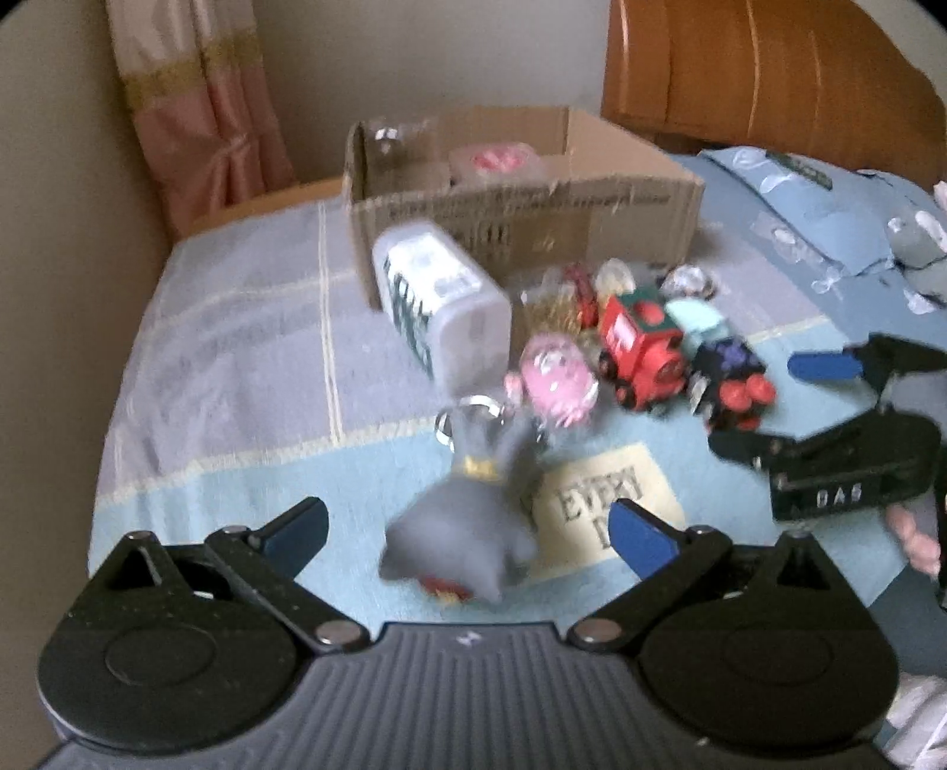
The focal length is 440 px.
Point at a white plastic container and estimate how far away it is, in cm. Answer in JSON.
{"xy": [442, 300], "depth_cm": 19.5}
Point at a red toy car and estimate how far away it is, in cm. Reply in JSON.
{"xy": [643, 356], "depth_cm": 20.4}
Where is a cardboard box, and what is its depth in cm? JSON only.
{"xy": [616, 196], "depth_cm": 25.9}
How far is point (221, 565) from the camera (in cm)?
7.7
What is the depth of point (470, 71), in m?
0.785
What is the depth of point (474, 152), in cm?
32.9
